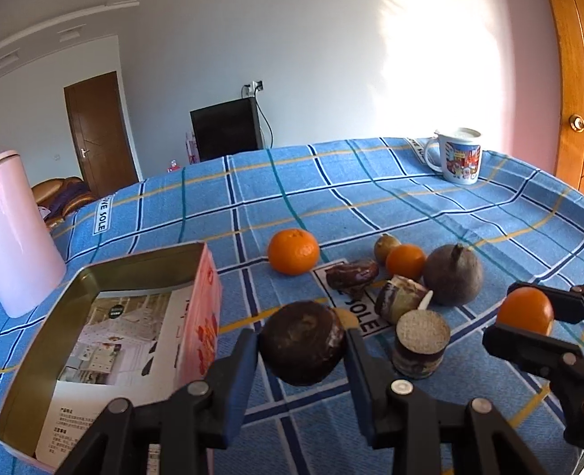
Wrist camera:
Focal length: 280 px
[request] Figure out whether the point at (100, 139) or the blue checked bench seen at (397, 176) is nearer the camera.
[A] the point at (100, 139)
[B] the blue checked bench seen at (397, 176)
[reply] [B] the blue checked bench seen at (397, 176)
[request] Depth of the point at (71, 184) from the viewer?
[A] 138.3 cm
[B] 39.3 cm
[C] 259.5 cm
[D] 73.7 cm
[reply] [C] 259.5 cm
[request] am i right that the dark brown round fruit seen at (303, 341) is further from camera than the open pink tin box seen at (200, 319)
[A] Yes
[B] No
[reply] [B] No
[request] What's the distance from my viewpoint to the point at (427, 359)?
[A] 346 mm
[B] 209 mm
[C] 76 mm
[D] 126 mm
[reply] [D] 126 mm
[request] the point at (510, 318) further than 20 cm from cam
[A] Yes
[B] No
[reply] [B] No
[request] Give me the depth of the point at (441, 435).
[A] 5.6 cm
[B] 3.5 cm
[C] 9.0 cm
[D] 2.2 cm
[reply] [A] 5.6 cm
